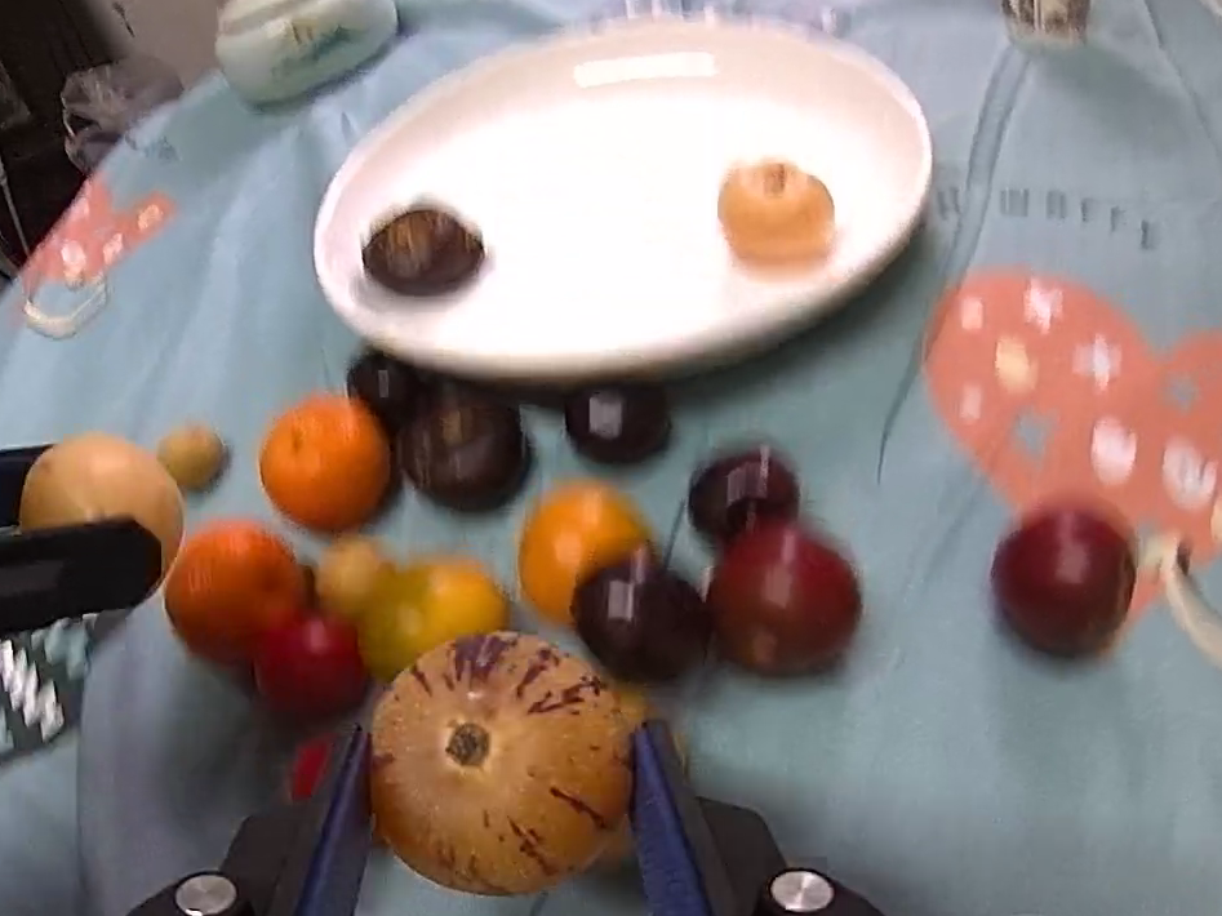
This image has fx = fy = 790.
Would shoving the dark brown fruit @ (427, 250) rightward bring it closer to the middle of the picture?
yes
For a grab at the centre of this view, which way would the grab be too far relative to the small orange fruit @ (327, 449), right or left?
right
